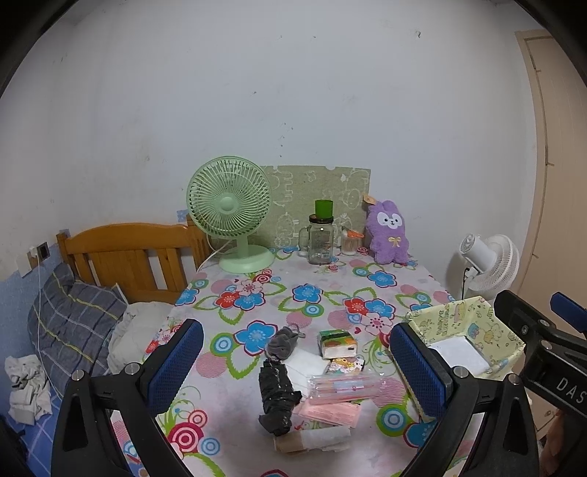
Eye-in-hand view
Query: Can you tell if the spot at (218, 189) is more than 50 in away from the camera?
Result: no
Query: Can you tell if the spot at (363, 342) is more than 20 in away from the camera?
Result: no
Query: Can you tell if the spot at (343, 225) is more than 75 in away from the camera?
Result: no
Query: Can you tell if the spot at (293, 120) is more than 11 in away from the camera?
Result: yes
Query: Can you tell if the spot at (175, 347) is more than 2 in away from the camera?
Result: yes
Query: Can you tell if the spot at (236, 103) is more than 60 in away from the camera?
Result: no
